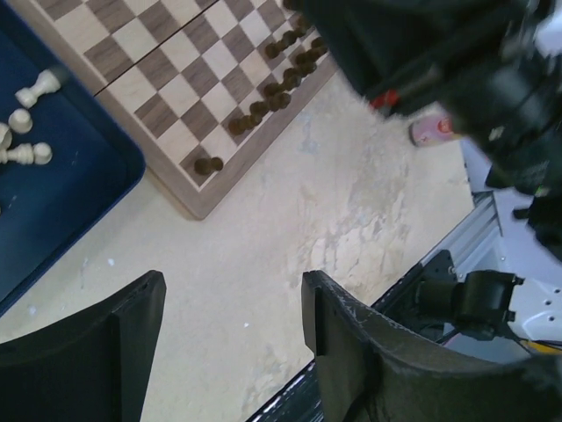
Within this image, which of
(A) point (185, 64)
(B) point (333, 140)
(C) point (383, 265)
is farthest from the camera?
(C) point (383, 265)

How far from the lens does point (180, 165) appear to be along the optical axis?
1.138ft

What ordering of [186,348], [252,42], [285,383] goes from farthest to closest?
[285,383] > [252,42] > [186,348]

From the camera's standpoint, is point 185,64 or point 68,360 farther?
point 185,64

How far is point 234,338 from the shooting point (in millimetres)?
408

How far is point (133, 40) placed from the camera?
1.051 ft

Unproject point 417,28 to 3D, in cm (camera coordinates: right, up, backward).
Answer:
(7.1, 9.5, -20.2)

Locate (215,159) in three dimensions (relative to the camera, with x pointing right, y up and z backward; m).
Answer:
(-0.059, 0.046, -0.336)

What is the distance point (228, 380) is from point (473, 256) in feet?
1.742

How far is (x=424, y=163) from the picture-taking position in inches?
25.18

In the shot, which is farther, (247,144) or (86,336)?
(247,144)

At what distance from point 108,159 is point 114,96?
2.19 inches

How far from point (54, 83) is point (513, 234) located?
81.4 centimetres

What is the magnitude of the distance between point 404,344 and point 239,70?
361mm

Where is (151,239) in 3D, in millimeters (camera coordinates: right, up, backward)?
(-124, -27, -353)

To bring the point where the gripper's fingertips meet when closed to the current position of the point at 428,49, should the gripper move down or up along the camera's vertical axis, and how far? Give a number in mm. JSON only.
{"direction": "up", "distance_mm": 111}

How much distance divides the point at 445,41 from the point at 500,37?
0.078ft

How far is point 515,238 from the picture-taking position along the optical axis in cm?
77.3

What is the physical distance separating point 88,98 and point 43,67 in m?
0.052

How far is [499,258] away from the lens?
0.782m

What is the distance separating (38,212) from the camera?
0.963 feet

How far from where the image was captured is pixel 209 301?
391 mm

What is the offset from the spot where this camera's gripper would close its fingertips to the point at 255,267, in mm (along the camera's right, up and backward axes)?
(-12, -38, -280)

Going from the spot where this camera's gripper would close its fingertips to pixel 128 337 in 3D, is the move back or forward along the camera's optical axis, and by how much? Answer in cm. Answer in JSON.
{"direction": "back", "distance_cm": 4.9}

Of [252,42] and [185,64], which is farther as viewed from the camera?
[252,42]

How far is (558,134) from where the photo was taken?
0.734 ft

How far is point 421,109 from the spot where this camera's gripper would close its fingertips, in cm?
15.1
